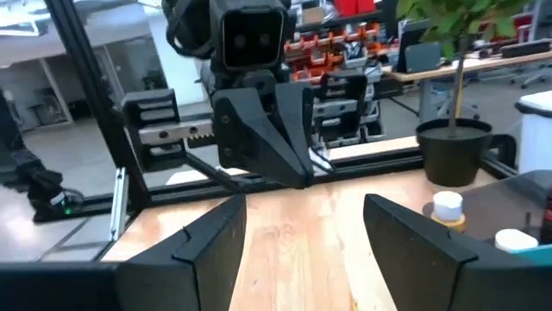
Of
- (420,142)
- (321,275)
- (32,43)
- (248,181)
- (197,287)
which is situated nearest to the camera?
(197,287)

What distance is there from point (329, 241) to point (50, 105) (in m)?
5.83

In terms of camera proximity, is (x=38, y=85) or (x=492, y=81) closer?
(x=492, y=81)

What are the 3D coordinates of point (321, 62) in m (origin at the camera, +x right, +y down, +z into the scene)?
(0.328, -0.699, 2.056)

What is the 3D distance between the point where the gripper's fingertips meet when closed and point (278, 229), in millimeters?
381

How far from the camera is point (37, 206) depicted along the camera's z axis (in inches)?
25.12

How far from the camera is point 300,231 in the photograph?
1.501 feet

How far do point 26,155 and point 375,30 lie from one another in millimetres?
2037

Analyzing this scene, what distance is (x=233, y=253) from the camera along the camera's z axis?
0.284ft

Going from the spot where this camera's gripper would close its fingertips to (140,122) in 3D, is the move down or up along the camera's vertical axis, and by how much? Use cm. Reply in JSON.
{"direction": "up", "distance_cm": 4.2}

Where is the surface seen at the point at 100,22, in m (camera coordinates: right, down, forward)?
(-2.890, -2.221, 4.533)

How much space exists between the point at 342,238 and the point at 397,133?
261.1 centimetres

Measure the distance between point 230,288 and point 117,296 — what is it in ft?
0.18

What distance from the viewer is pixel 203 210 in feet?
1.90

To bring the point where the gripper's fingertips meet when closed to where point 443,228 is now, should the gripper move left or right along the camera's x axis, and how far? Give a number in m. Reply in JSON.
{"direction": "right", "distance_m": 0.034}

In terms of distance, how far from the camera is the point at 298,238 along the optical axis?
0.44 m

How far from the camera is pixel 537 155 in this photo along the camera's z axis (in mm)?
1503

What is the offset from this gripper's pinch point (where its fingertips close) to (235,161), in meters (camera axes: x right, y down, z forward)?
(-0.039, -0.016, 0.084)

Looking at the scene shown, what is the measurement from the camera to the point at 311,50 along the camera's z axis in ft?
6.68

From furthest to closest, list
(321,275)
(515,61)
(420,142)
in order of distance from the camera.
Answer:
(515,61)
(420,142)
(321,275)

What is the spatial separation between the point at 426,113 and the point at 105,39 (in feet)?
16.23

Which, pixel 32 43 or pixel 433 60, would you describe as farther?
pixel 32 43

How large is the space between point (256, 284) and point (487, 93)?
160.94 inches

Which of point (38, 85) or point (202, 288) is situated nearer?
point (202, 288)

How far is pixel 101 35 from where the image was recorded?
458.9cm

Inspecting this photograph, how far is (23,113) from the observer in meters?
4.51

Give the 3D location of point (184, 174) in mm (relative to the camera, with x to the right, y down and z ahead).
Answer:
(-246, 46, 742)
